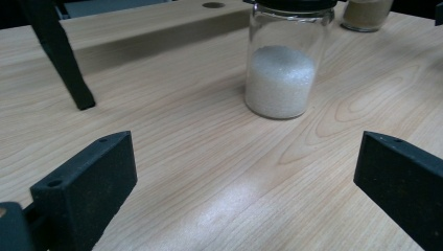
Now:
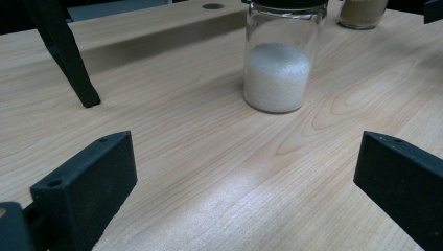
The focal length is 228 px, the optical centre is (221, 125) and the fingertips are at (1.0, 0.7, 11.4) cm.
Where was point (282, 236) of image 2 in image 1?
out of view
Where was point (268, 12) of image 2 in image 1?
[273, 14]
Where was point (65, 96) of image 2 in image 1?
[58, 98]
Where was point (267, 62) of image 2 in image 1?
[271, 66]
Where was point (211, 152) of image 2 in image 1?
[211, 160]
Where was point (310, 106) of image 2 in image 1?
[314, 112]
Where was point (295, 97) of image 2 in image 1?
[298, 103]
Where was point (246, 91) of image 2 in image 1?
[247, 95]
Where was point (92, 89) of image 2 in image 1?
[87, 90]
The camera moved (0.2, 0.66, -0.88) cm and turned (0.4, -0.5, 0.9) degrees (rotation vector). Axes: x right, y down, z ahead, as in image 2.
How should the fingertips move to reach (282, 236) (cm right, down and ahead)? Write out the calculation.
Match in image 1: out of view, so can't triangulate
Estimated depth: about 13.2 cm
Right of the camera = (x - centre x) * depth / focal length = (282 - 221) * 13.2 / 228 = 3.5 cm
Down from the camera = (y - centre y) * depth / focal length = (236 - 125) * 13.2 / 228 = 6.4 cm
Offset = (right, down, depth) - fingertips = (3.5, 6.4, 13.2) - (1.0, 0.7, 11.4) = (2.5, 5.7, 1.8) cm
Is that point where the fingertips would close? no
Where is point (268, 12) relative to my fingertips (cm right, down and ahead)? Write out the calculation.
Match in image 1: (273, 14)
Lens distortion: small
Corrected for the turn = (273, 14) rotated by (-0.4, 0.5, -0.9) degrees = (273, 15)
Shift in x = 273 - 268 = 5 px, too small to triangulate
Estimated depth: about 17.5 cm
Right of the camera: about 3.7 cm
Down from the camera: about -8.8 cm
Offset = (right, down, depth) - fingertips = (3.7, -8.8, 17.5) - (1.0, 0.7, 11.4) = (2.7, -9.5, 6.1) cm
Is that point where the fingertips would close? no
